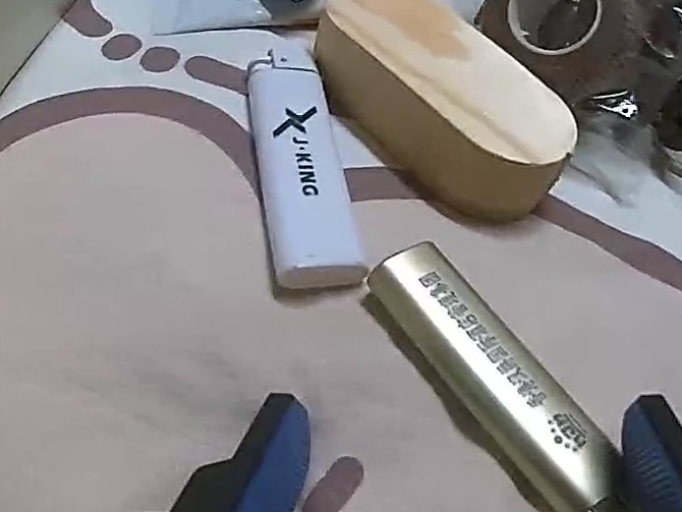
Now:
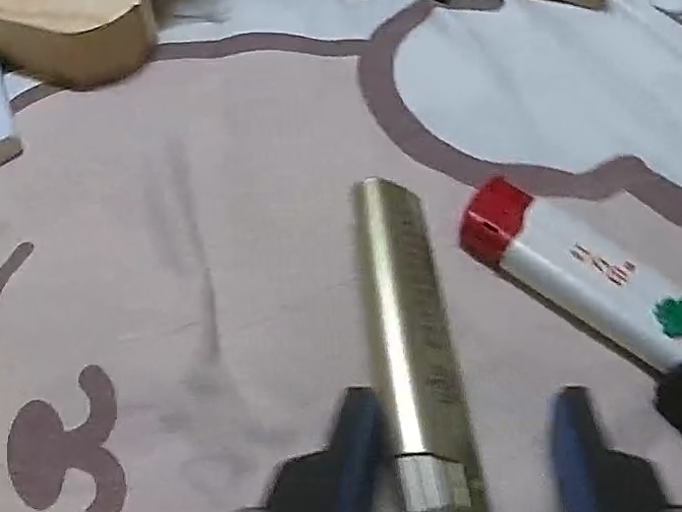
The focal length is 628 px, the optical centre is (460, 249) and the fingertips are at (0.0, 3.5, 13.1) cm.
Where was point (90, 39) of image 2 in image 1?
[503, 169]
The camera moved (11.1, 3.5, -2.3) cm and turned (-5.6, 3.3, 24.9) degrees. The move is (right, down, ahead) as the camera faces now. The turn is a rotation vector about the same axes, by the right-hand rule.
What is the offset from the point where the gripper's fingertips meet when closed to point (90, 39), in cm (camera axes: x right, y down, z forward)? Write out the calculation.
Same point in image 1: (503, 169)
Lens distortion: too large to triangulate
Depth by eye ≈ 17.1 cm
Right of the camera ≈ -12.1 cm
Down from the camera ≈ -6.9 cm
From the fingertips = (right, down, depth) - fingertips = (-12.1, -6.9, 17.1) - (0.0, 3.5, 13.1) = (-12.1, -10.4, 4.0) cm
Between the fingers? no
